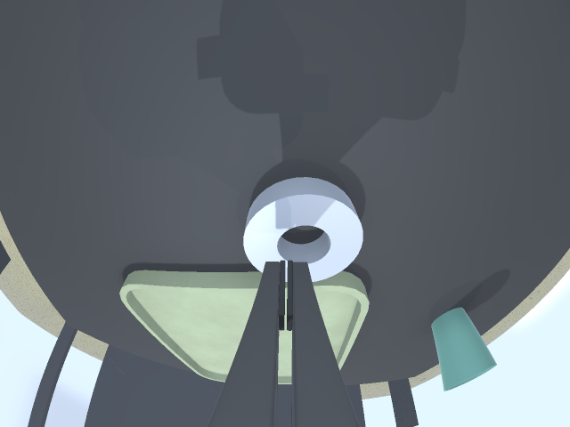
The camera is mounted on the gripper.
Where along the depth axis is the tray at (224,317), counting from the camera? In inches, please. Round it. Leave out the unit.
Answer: 9
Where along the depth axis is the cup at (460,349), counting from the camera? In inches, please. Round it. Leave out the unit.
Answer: 8
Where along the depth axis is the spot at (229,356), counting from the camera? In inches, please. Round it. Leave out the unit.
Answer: 12
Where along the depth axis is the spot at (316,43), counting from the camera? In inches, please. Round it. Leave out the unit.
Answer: 4
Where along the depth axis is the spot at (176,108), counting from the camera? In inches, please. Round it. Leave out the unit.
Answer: 4
